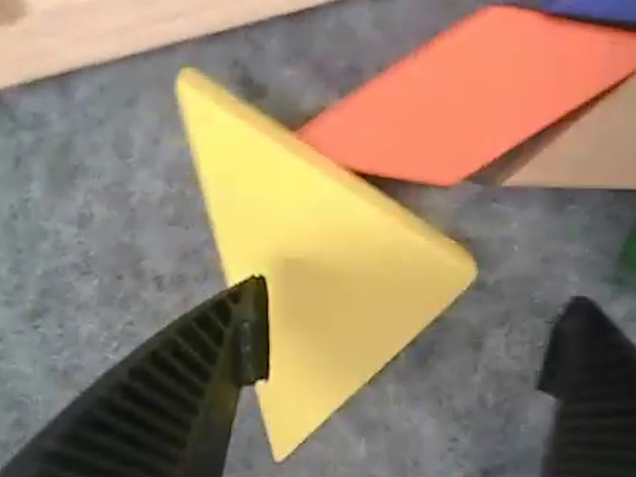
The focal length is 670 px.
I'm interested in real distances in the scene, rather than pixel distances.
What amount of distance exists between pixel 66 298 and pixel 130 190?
29mm

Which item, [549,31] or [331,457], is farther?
[331,457]

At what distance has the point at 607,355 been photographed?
4.09 inches

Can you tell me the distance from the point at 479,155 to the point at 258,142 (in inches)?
1.65

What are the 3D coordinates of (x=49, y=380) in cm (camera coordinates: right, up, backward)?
(-6.1, -3.2, -15.3)

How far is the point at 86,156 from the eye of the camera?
130 millimetres

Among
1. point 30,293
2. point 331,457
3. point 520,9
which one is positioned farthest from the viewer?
point 331,457

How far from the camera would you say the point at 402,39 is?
0.408 ft

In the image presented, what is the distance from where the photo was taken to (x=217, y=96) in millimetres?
120

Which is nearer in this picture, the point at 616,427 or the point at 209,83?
the point at 616,427

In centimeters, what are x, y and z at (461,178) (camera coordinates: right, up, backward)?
(2.7, 1.1, -12.8)

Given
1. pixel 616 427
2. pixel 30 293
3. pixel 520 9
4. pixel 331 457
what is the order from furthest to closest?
pixel 331 457
pixel 30 293
pixel 520 9
pixel 616 427

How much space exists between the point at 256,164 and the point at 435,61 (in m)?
0.037

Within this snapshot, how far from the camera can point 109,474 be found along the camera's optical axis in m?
0.083

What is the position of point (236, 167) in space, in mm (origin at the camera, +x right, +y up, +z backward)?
(-15, 13, -123)

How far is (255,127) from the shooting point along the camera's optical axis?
0.391ft

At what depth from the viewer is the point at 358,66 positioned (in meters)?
0.126

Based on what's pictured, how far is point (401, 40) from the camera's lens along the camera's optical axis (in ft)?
0.408

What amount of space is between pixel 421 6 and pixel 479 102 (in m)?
0.021

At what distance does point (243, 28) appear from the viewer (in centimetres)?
12.2

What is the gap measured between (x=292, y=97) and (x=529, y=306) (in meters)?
0.074

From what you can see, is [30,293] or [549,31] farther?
[30,293]

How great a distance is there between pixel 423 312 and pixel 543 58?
51 mm
